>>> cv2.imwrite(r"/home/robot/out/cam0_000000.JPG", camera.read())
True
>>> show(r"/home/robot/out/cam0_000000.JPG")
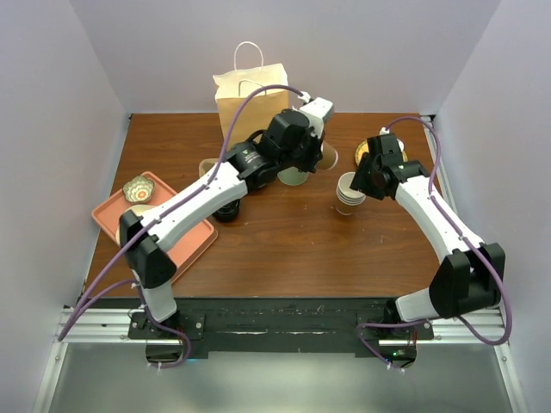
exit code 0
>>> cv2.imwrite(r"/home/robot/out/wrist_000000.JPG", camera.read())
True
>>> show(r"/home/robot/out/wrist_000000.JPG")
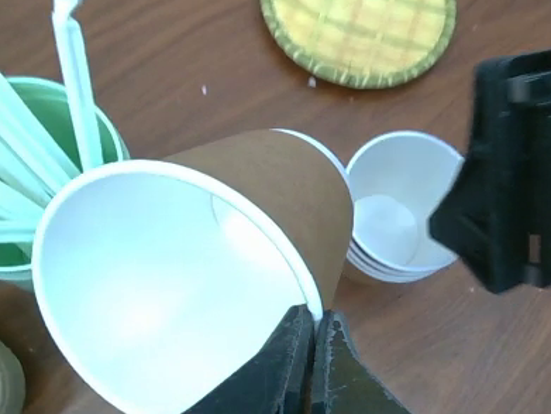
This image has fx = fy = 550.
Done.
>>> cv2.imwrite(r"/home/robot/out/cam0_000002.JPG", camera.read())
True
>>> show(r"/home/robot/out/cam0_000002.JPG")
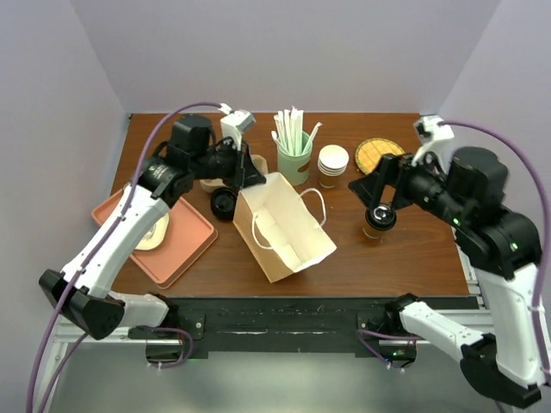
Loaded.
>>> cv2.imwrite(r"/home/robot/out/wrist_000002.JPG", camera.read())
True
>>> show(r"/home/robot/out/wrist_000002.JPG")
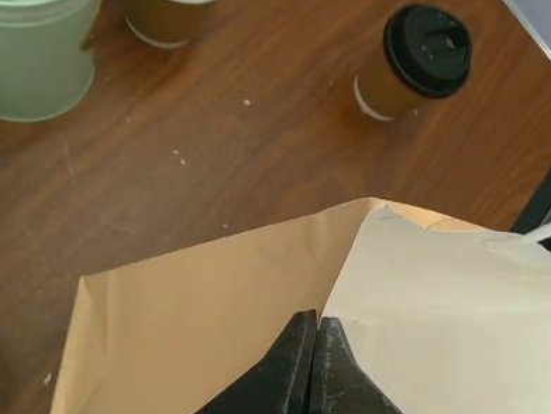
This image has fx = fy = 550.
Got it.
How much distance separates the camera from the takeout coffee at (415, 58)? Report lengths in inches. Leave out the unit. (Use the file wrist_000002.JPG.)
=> 18.1
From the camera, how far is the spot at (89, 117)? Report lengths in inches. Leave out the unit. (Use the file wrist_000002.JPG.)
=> 18.2
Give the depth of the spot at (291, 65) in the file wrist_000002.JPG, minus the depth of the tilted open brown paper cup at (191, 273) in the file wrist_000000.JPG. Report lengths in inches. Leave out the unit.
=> 13.9
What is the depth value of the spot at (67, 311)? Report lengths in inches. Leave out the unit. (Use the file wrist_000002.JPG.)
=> 16.6
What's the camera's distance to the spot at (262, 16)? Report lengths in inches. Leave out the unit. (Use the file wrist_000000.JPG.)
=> 20.0
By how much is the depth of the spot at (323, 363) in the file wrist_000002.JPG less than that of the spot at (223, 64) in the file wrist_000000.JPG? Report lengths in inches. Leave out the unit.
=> 15.4
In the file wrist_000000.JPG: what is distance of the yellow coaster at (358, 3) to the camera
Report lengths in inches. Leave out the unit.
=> 20.0
